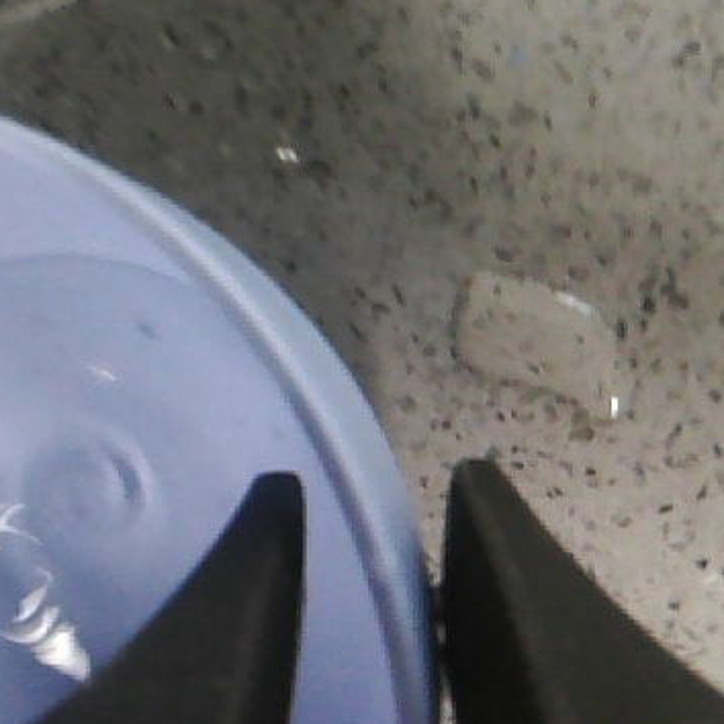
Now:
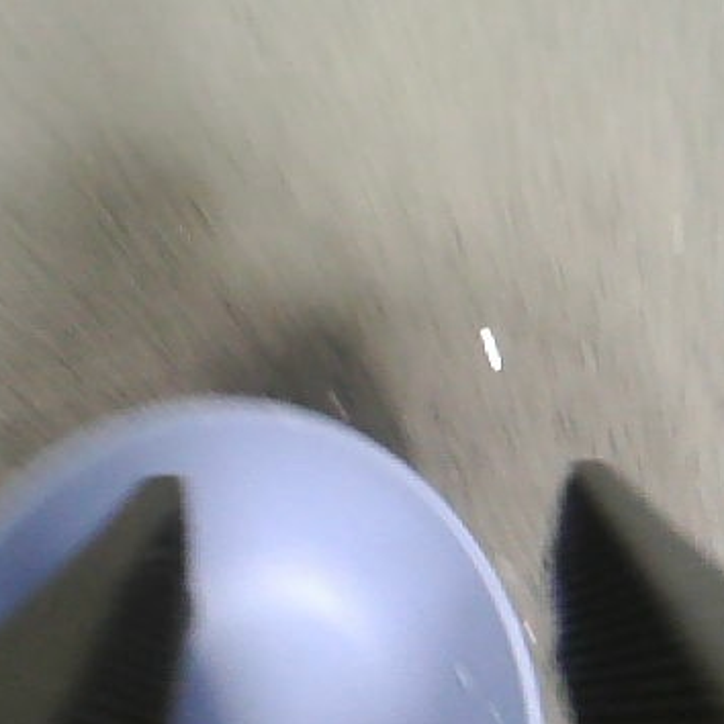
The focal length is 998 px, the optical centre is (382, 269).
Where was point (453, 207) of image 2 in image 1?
out of view
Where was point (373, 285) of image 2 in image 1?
out of view
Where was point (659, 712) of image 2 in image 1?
on the gripper
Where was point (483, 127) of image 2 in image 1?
out of view
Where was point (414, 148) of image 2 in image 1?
out of view
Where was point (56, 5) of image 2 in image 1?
out of view
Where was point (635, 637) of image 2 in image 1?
on the gripper
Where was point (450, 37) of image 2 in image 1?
out of view
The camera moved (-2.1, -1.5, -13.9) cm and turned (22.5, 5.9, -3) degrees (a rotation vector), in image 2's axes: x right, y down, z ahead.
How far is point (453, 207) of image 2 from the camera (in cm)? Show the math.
Same point in image 1: out of view, so can't triangulate
Depth ~ 33.9 cm
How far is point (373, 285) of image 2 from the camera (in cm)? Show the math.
Same point in image 1: out of view, so can't triangulate
Depth ~ 33.2 cm
